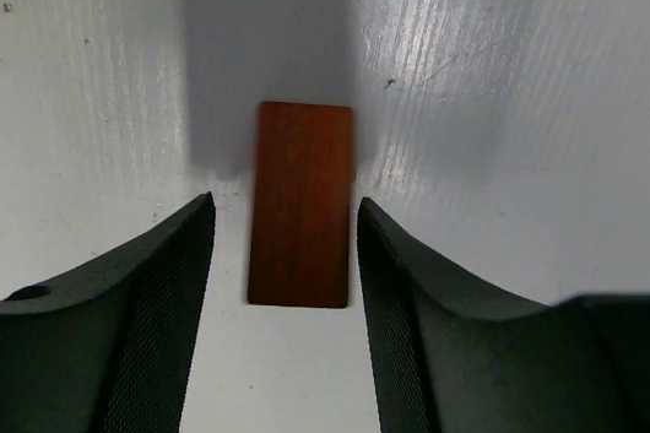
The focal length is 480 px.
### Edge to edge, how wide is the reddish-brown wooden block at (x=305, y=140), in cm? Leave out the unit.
2.6

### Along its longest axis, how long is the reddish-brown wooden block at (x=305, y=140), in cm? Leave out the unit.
5.6

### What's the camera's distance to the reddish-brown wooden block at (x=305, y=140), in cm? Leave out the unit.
13.7

